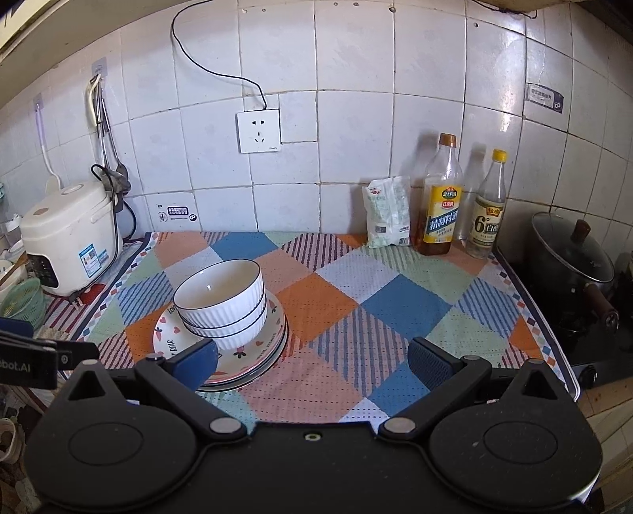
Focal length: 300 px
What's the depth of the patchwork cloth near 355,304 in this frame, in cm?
Estimated at 50.4 cm.
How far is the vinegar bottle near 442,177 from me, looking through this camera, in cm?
It's roughly 53.1 cm from the lens.
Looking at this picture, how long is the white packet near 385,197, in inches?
Probably 5.6 in.
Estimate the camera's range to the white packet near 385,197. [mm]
About 594 mm from the camera.
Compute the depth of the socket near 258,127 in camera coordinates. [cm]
The camera is 55.3 cm from the socket near 258,127.
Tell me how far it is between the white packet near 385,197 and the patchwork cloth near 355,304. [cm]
About 24.6 cm.
